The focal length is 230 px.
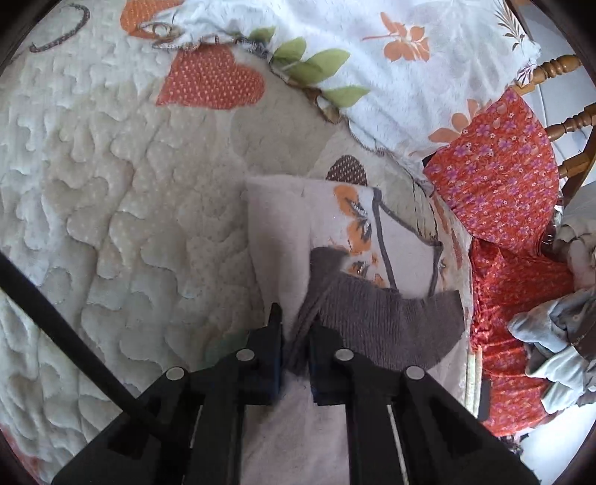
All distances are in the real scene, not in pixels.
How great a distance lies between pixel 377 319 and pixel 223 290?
12.0 cm

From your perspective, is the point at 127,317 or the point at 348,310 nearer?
the point at 127,317

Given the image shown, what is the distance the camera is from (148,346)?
0.08m

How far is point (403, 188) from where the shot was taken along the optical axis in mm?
281

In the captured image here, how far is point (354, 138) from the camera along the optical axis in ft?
0.74

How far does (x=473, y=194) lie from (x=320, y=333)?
0.58 meters

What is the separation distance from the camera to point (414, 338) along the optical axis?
0.619 ft

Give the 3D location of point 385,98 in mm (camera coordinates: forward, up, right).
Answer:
(193, 163, 97)

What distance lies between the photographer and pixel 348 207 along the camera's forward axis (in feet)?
0.62

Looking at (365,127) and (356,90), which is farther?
(365,127)

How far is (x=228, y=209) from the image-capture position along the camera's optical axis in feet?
0.42

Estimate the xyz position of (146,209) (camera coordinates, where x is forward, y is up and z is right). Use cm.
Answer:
(9.5, 2.0, -7.3)

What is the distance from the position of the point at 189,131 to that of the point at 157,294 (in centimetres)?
9.5

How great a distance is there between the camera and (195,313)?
0.10 meters

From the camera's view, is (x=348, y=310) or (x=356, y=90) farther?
(x=356, y=90)

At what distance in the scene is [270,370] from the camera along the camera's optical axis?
7.6 cm

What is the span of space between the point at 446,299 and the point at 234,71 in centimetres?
37.2
